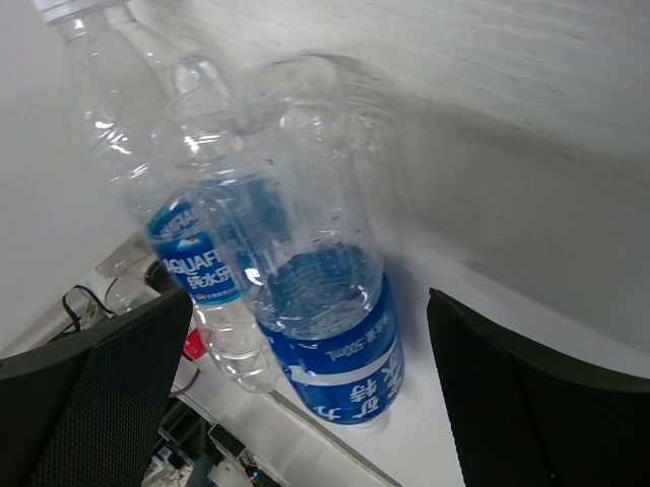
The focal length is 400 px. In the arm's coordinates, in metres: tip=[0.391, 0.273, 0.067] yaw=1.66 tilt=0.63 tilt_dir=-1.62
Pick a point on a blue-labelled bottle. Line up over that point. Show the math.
Blue-labelled bottle: pixel (315, 325)
Going straight down, the gripper lands at: (326, 274)
Offset right in the picture ≈ 0.005 m (as if seen from straight overhead; perspective puts the point's pixel left of the landing spot)
Offset up in the picture ≈ -0.016 m
Picture right, in the arm's axes = (cos(yaw), sin(yaw)) = (cos(1.66), sin(1.66)) = (-0.089, 0.996)
Picture up, in the arm's axes = (-sin(yaw), cos(yaw)) = (-0.996, -0.089)
Move = offset right × picture right + offset up × picture up = 0.005 × (-0.089, 0.996) + (-0.016) × (-0.996, -0.089) = (0.015, 0.006) m
Goal = tip + move = (0.391, 0.273) + (0.015, 0.006) = (0.406, 0.279) m
Length of the move = √(0.015² + 0.006²) = 0.016 m
Lined up already (within 0.02 m)? 0.016 < 0.02, so yes
